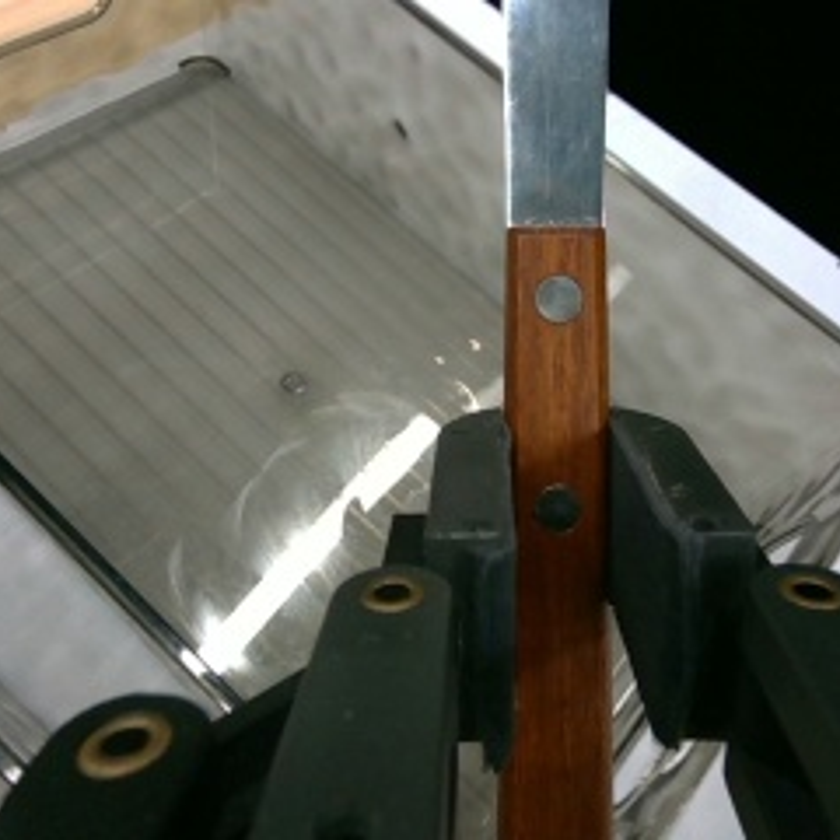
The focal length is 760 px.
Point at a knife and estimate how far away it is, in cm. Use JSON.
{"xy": [558, 775], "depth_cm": 9.0}
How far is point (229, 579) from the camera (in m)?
0.20
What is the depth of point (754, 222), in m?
0.31
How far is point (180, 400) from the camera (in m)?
0.22
